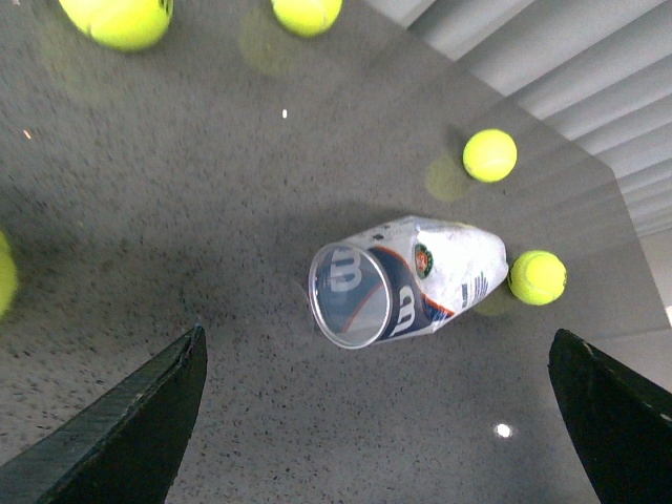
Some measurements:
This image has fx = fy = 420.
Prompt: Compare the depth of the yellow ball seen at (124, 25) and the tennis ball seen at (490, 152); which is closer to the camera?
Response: the yellow ball

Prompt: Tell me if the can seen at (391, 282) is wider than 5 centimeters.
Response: yes

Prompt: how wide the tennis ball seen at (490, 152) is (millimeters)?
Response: roughly 63 millimeters

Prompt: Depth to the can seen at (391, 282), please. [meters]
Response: roughly 0.286 meters

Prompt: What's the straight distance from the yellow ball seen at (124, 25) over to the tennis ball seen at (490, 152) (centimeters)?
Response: roughly 41.4 centimeters

